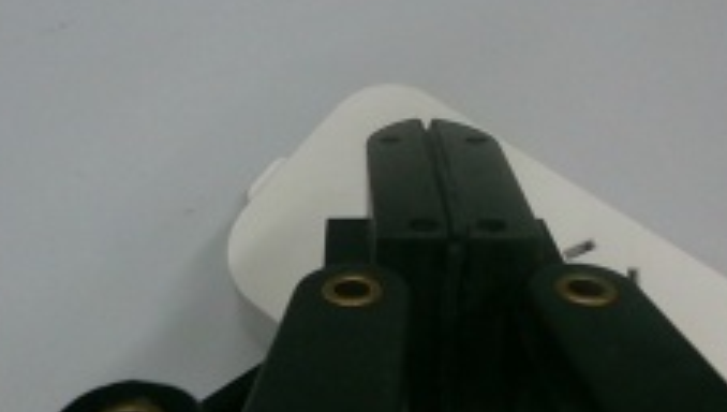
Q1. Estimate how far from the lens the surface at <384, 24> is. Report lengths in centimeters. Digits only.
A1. 22.0

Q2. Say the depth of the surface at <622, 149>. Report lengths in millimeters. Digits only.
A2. 201

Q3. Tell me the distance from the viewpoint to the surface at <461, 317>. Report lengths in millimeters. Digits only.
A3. 80

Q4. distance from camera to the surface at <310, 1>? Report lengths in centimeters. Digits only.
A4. 22.3

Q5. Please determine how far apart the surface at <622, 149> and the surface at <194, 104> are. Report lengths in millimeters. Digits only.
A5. 125

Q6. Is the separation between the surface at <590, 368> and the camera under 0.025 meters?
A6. No.

